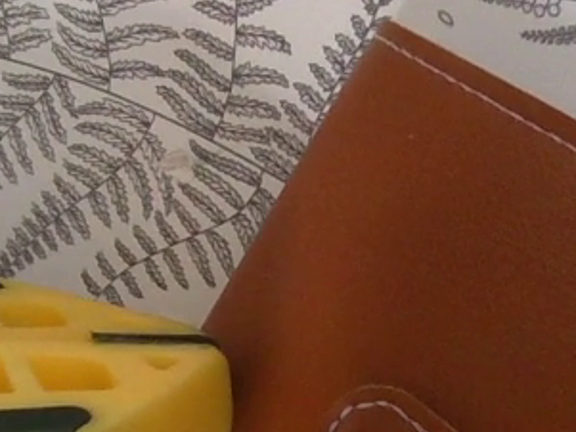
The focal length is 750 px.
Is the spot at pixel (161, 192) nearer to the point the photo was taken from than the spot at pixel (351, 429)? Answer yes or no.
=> no
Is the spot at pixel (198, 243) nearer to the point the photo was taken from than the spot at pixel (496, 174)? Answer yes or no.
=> no
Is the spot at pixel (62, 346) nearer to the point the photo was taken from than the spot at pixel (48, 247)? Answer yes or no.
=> yes
